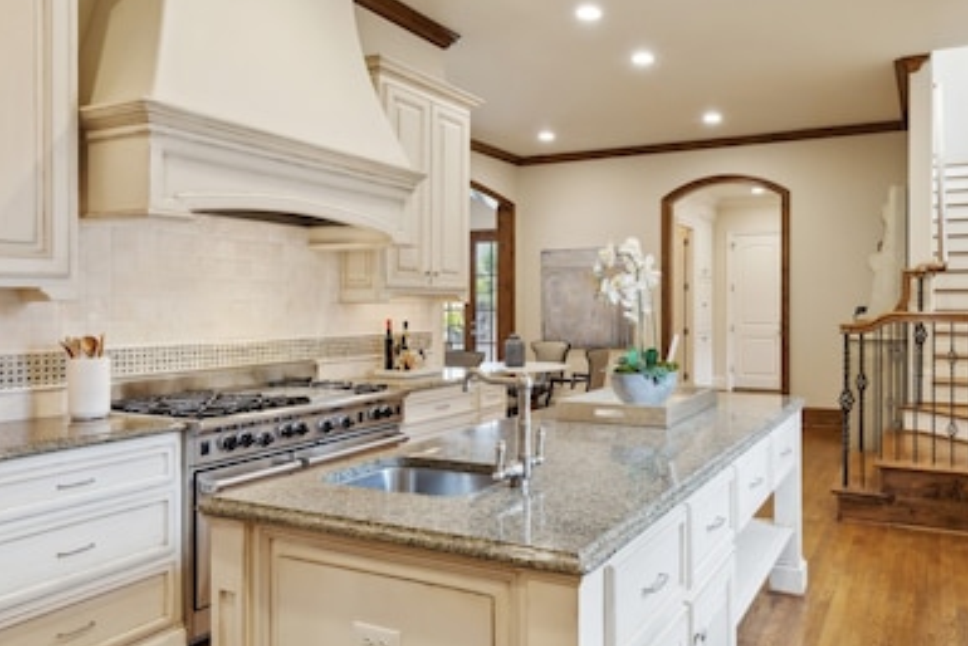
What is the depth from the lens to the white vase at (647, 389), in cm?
253.2
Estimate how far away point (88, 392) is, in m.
2.670
